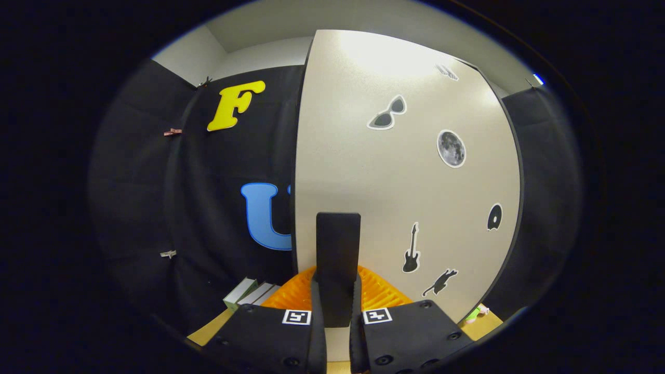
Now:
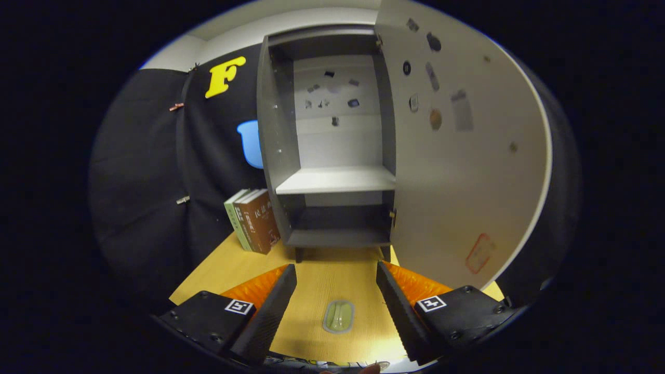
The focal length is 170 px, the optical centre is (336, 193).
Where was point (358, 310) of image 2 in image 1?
out of view
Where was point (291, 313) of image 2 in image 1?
out of view
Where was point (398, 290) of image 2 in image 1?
on the gripper
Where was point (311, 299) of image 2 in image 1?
out of view
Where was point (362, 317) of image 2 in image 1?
out of view
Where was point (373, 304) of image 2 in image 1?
out of view
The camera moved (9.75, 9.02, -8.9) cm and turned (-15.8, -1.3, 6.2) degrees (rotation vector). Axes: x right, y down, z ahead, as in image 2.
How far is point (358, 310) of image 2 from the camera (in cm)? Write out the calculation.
Match in image 1: out of view, so can't triangulate
Depth ≈ 16.8 cm
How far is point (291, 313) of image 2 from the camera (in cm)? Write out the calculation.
Match in image 1: out of view, so can't triangulate
Depth ≈ 16.5 cm
